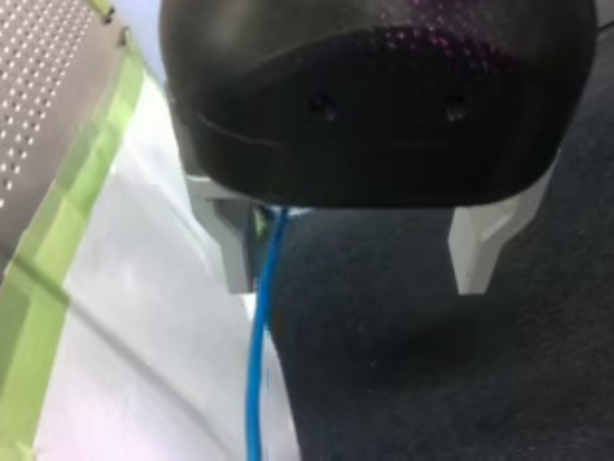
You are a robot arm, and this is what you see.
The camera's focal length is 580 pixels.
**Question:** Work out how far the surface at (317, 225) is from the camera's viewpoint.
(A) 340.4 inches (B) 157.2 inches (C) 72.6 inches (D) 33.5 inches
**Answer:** (D)

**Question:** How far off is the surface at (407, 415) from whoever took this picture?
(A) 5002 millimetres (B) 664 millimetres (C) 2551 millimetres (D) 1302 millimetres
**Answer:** (B)

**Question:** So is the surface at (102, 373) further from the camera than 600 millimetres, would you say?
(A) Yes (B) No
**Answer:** (B)

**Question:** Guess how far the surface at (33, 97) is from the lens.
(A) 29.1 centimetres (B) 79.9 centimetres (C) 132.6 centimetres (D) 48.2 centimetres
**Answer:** (D)

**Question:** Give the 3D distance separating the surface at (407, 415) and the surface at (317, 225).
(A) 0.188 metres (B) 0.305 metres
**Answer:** (B)

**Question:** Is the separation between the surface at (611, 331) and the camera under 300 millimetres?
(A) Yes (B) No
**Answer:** (B)

